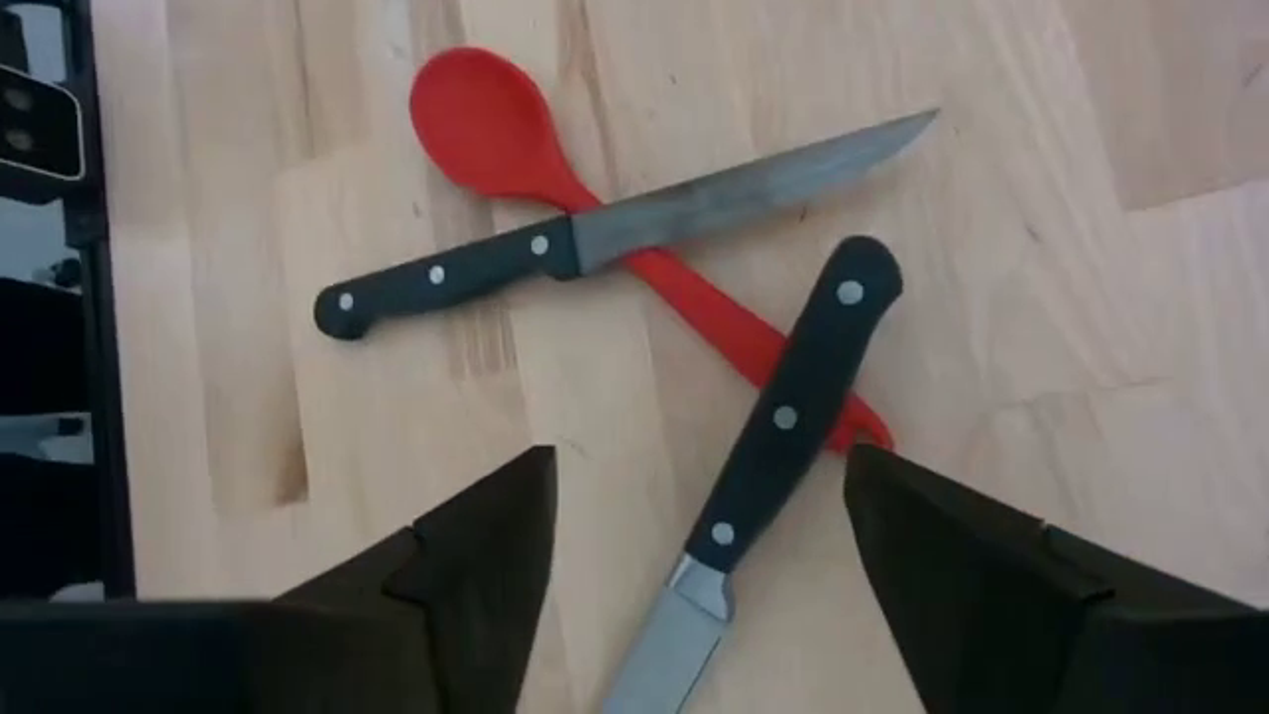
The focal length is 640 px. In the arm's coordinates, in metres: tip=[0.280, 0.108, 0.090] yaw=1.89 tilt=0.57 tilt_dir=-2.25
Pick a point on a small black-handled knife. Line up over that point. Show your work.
Small black-handled knife: pixel (792, 421)
Going straight down, the gripper lands at: (758, 454)
Error right in the image ≈ 0.009 m
Error up in the image ≈ 0.009 m
Image right, in the arm's axes = (cos(yaw), sin(yaw)) = (cos(1.89), sin(1.89)) = (-0.314, 0.949)
Image up, in the arm's axes = (-sin(yaw), cos(yaw)) = (-0.949, -0.314)
Move = error right × image right + error up × image up = 0.009 × (-0.314, 0.949) + 0.009 × (-0.949, -0.314) = (-0.011, 0.006) m
Goal = tip + move = (0.280, 0.108) + (-0.011, 0.006) = (0.269, 0.114) m
Distance to move = √((-0.011)² + 0.006²) = 0.013 m
Already lined up (within 0.02 m)? 0.013 < 0.02, so yes
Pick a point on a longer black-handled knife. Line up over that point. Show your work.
Longer black-handled knife: pixel (597, 235)
Going straight down, the gripper lands at: (758, 454)
Error right in the image ≈ -0.050 m
Error up in the image ≈ 0.067 m
Image right, in the arm's axes = (cos(yaw), sin(yaw)) = (cos(1.89), sin(1.89)) = (-0.314, 0.949)
Image up, in the arm's axes = (-sin(yaw), cos(yaw)) = (-0.949, -0.314)
Move = error right × image right + error up × image up = -0.050 × (-0.314, 0.949) + 0.067 × (-0.949, -0.314) = (-0.048, -0.068) m
Goal = tip + move = (0.280, 0.108) + (-0.048, -0.068) = (0.232, 0.040) m
Distance to move = √((-0.048)² + (-0.068)²) = 0.083 m
Already lined up (within 0.02 m)? 0.083 ≥ 0.02, so no
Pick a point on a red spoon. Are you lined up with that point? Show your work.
Red spoon: pixel (486, 119)
Going straight down, the gripper lands at: (758, 454)
Error right in the image ≈ -0.093 m
Error up in the image ≈ 0.114 m
Image right, in the arm's axes = (cos(yaw), sin(yaw)) = (cos(1.89), sin(1.89)) = (-0.314, 0.949)
Image up, in the arm's axes = (-sin(yaw), cos(yaw)) = (-0.949, -0.314)
Move = error right × image right + error up × image up = -0.093 × (-0.314, 0.949) + 0.114 × (-0.949, -0.314) = (-0.079, -0.124) m
Goal = tip + move = (0.280, 0.108) + (-0.079, -0.124) = (0.201, -0.016) m
Distance to move = √((-0.079)² + (-0.124)²) = 0.147 m
Lined up (within 0.02 m)? 0.147 ≥ 0.02, so no
